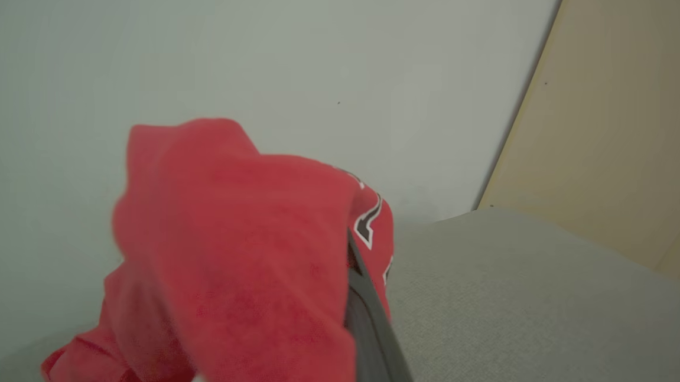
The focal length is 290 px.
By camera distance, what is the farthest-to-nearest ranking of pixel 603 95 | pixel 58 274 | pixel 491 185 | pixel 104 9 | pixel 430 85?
pixel 491 185 → pixel 603 95 → pixel 430 85 → pixel 58 274 → pixel 104 9

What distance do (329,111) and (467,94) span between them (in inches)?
17.19

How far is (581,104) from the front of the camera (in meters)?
0.827

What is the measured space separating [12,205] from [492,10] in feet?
3.255

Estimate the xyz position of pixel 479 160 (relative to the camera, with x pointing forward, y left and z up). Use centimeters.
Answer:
(98.0, -46.0, 9.9)

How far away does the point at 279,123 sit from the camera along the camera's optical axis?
0.516m

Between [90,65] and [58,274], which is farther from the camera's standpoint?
[58,274]

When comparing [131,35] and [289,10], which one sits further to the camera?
[289,10]

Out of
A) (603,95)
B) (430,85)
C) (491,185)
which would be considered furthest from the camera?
(491,185)

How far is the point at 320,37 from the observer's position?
1.643 ft

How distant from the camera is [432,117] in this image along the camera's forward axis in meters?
0.748

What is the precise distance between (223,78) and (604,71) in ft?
3.144

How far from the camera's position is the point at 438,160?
33.25 inches

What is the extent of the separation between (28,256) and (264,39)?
0.467m

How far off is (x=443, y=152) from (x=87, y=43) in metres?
0.785

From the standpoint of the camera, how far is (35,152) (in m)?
0.332

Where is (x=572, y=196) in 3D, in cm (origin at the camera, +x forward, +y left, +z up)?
(87.2, -69.7, -1.7)

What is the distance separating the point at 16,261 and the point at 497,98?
1.133m

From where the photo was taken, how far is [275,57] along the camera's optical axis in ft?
1.538

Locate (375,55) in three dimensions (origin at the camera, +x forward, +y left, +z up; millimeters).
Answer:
(578, -67, 263)

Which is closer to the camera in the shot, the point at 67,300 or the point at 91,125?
the point at 91,125

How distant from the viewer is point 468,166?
957 mm

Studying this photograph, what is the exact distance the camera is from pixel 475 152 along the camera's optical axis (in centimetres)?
94.5
